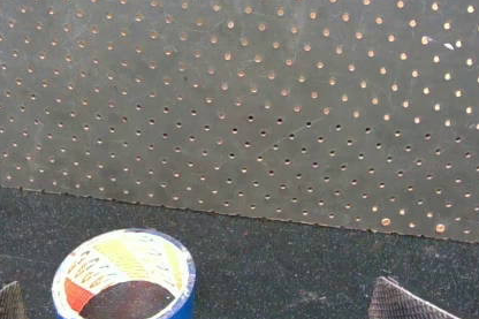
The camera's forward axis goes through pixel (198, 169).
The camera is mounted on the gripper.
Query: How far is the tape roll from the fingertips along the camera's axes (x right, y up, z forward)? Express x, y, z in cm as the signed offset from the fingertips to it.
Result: (-5.9, -5.5, 19.9)
